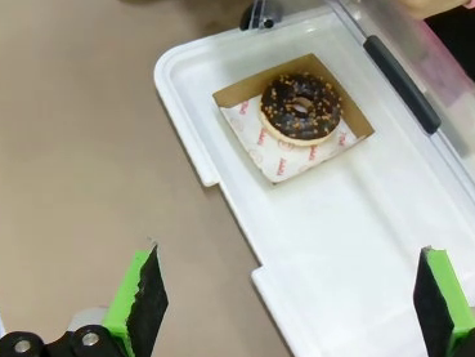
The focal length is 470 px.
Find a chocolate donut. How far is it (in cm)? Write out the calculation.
Location: (300, 107)
Opposite edges: (260, 109), (340, 109)
Size in the image = 340 − 260 = 80 px
True size ≈ 9.1 cm
Distance = focal length × true size / size in the image = 470 × 9.1 / 80 = 53.5 cm
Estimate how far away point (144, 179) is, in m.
0.486
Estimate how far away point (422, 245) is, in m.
0.494
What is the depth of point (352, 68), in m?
0.599
